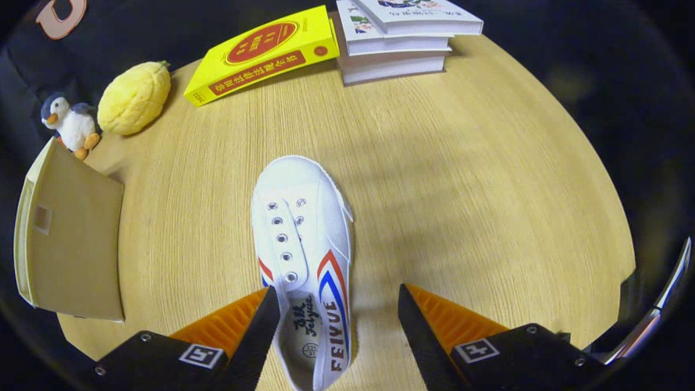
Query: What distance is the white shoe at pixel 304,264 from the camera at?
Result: About 18.3 centimeters
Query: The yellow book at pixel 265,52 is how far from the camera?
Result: About 30.9 centimeters
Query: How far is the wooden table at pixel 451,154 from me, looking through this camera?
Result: About 26.2 centimeters
